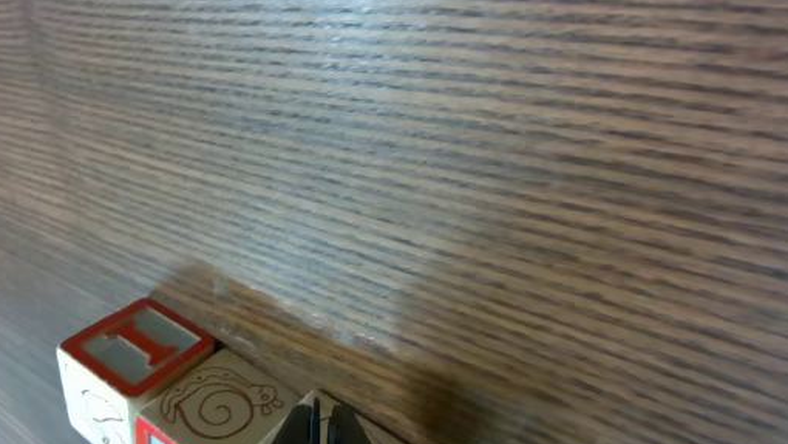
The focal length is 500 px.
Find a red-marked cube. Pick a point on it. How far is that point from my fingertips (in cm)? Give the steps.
Where the fingertips would meet: pixel (321, 429), depth ~ 9.5 cm
Red-marked cube: pixel (133, 353), depth ~ 12.9 cm
Ahead = object depth - fingertip depth = 12.9 - 9.5 = 3.4 cm
Right of the fingertips ~ -4.8 cm
Down from the fingertips ~ -0.7 cm
Distance = sqrt(ahead**2 + right**2 + down**2) = sqrt(3.4**2 + (-4.8)**2 + (-0.7)**2) = 5.9 cm
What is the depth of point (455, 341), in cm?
9.6
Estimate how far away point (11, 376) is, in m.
0.245
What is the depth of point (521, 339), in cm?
8.8
